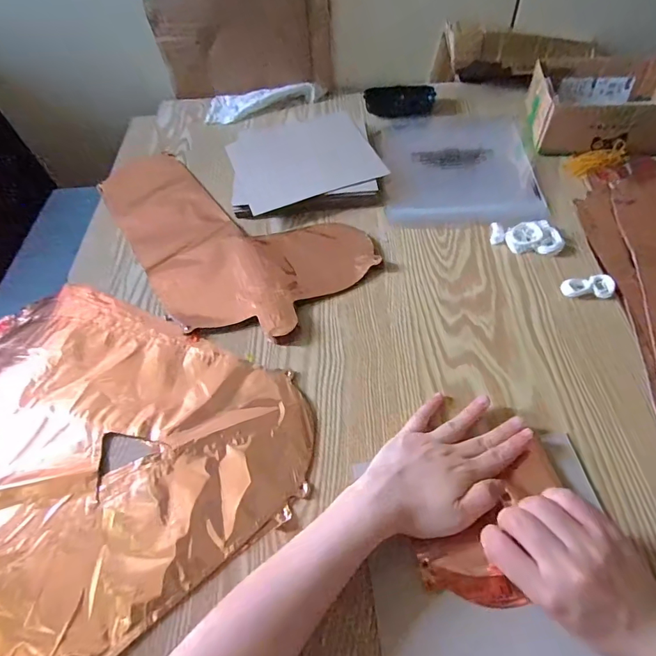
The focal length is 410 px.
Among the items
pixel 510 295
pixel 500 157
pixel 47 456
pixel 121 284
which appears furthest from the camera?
pixel 500 157

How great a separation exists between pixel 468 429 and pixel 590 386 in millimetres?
134

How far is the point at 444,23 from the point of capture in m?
0.676

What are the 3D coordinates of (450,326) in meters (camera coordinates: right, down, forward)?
(0.132, -0.002, 0.445)

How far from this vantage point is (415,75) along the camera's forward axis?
72.2cm

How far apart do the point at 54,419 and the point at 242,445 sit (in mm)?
195

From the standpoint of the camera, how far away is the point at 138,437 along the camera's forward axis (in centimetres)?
39.9

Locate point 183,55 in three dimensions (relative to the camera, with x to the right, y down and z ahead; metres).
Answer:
(-0.248, -0.465, 0.706)

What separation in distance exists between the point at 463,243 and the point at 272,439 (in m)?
0.325

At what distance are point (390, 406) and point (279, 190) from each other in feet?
1.118

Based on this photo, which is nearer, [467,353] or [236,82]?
[467,353]

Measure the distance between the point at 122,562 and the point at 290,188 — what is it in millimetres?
468

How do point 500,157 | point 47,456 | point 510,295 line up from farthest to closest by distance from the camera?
point 500,157 → point 510,295 → point 47,456

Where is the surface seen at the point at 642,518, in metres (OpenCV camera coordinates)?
(0.252, 0.153, 0.331)

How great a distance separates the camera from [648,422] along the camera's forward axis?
37.0cm

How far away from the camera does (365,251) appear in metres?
0.508

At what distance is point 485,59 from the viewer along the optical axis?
658mm

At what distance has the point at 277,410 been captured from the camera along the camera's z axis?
40.2 cm

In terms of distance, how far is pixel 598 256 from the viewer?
477mm

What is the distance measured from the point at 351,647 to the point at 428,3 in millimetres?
845

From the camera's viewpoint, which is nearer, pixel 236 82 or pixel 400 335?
pixel 400 335

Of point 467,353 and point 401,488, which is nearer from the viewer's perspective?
point 401,488

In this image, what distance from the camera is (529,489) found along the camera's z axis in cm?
34.0
